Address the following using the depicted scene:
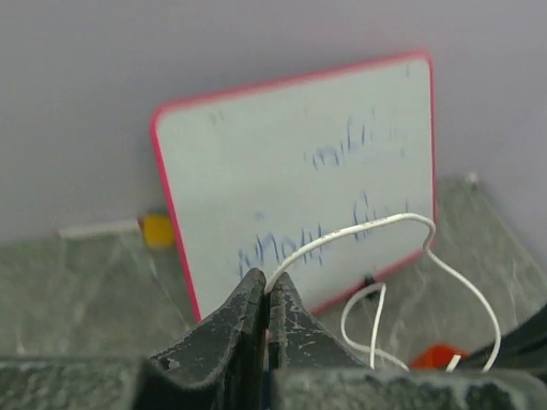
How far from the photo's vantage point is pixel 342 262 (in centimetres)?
62.1

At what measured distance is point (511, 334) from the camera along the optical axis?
0.845 feet

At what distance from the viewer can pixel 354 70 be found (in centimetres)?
56.9

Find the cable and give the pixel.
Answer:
(351, 231)

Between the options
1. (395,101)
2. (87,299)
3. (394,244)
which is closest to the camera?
(87,299)

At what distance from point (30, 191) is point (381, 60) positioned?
0.459 metres

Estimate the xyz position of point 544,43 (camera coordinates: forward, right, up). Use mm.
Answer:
(714, 425, 253)

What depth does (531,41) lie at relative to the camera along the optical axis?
699 millimetres

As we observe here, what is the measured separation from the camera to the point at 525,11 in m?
0.641

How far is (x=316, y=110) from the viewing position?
546 millimetres

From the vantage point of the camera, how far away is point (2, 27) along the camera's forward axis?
404mm

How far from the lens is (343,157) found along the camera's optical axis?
1.919ft

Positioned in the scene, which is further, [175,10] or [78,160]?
[78,160]

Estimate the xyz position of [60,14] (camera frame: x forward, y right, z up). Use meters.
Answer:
(0.414, -0.186, 0.166)

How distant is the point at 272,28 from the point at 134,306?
1.207 feet

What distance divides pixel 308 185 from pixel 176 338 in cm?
24.7

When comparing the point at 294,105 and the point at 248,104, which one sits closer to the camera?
the point at 248,104

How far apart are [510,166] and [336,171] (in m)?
0.516
